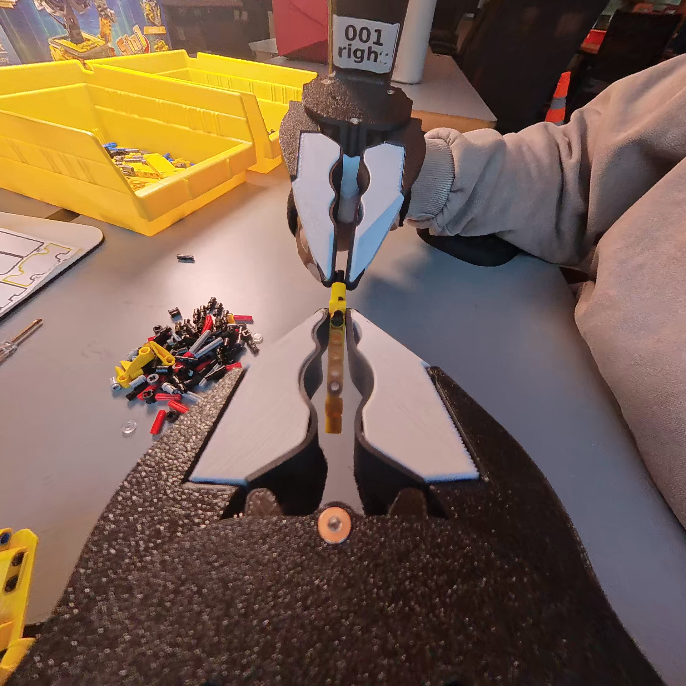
From where the picture was taken, the white printed label near (364, 44) is about 17.8 cm away.
The straight-line distance between point (112, 356) and the grey sleeve near (520, 178) is 41.9 cm.
Between the grey table near (464, 334) and point (20, 604), the one more in the foreground is point (20, 604).
Measured from the camera, the long yellow perforated building beam near (334, 365) is 13.1 cm away.
From the viewpoint of this photo, the small black pin near (338, 276) is 15.1 cm away.
Looking through the camera, the grey sleeve near (520, 178) is about 30.6 cm away.
The distance from the camera to the printed toy box near (74, 26) is 40.8 cm.
The distance between the camera and point (246, 188) comes out to 42.7 cm.
